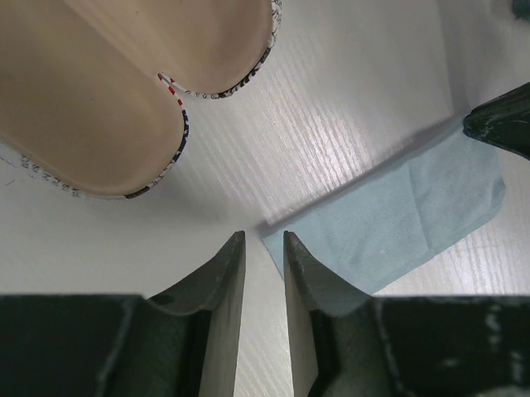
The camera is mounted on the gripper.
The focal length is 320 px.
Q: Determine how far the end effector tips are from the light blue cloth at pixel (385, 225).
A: About 7.4 cm.
